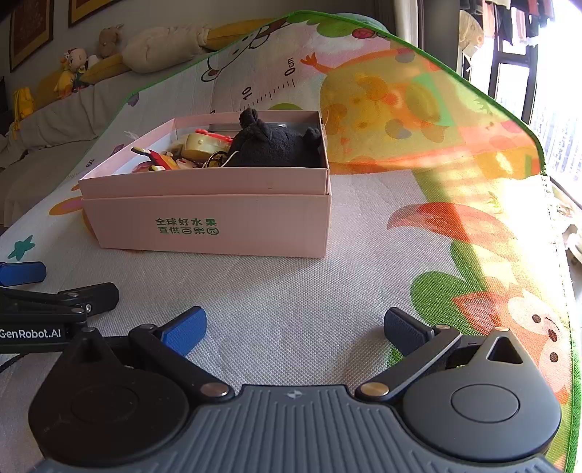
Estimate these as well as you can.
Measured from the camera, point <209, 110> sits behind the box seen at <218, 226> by 35.5 cm.
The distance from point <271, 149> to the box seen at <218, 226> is 7.4 cm.
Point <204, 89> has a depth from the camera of 56.0 cm.
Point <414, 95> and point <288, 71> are 23.1 cm apart.
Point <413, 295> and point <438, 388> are 11.9 cm apart.
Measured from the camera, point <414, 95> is 34.3 cm away.
